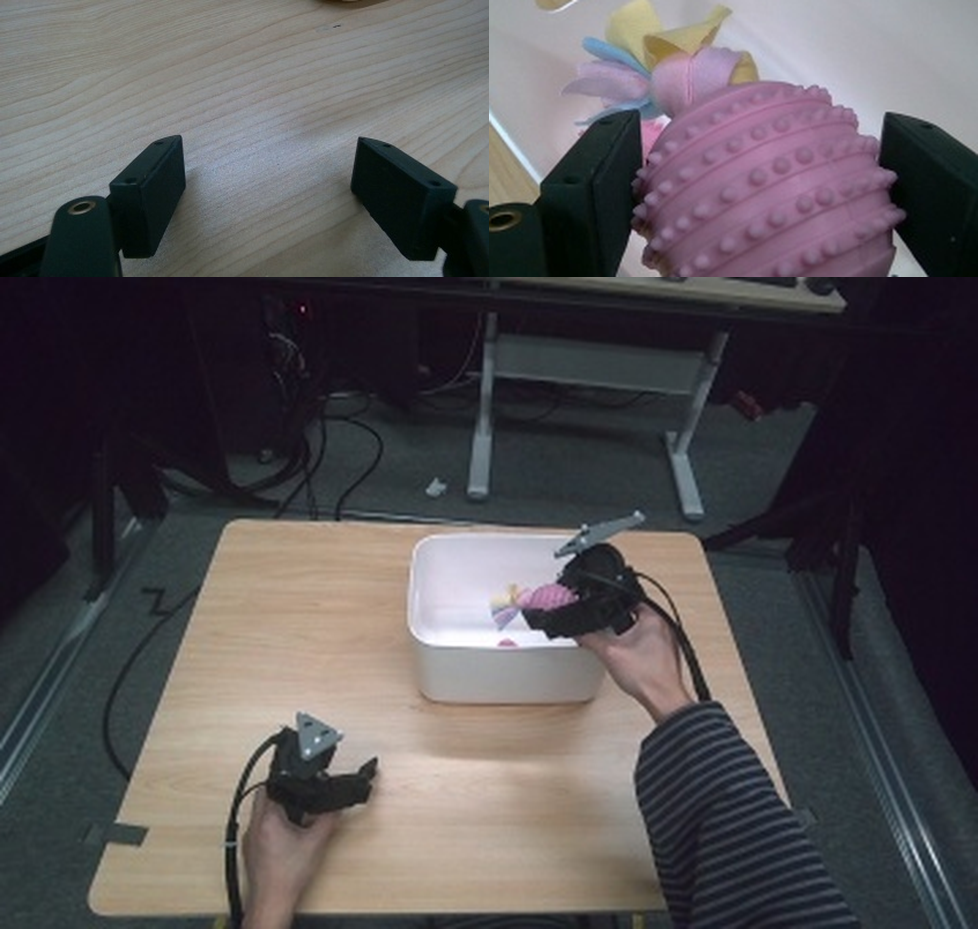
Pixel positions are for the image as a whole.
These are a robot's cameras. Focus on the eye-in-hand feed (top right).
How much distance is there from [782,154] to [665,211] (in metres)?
0.026

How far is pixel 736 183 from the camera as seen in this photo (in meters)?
0.078

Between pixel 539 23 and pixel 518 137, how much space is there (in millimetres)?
103

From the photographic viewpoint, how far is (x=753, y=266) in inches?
2.96

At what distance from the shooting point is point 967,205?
0.071m

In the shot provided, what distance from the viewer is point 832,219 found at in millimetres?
77

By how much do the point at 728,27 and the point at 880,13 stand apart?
0.410ft

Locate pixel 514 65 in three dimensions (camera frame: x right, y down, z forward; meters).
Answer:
(-0.115, -0.038, 0.213)

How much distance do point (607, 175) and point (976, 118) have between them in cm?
20.7

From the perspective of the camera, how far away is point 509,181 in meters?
0.272

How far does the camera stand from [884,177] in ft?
0.277

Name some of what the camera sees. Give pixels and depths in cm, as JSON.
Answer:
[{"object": "pink studded rubber ball toy", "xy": [772, 213], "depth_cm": 7.4}, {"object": "white bin", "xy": [895, 4], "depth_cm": 21.2}]

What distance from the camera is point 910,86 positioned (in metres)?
0.238

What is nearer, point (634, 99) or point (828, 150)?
point (828, 150)

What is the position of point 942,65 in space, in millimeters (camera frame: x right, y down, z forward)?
(109, -38, 214)

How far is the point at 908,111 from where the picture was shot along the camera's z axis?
0.251 meters

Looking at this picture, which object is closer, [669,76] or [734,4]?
[669,76]

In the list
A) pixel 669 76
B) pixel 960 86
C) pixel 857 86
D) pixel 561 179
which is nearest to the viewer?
pixel 561 179
